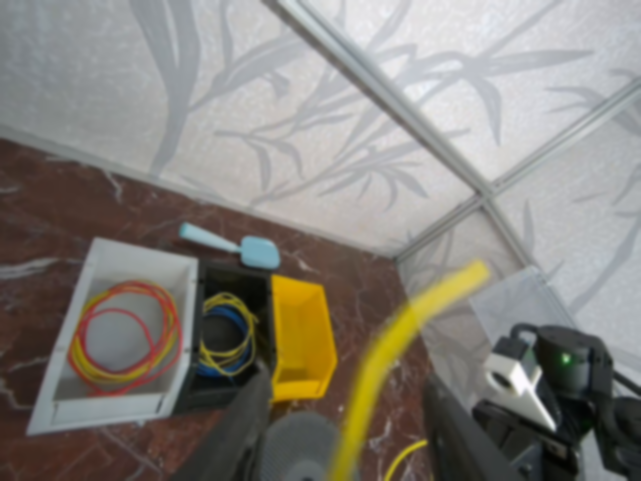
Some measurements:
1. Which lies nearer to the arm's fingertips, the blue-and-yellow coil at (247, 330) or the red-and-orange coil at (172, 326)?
red-and-orange coil
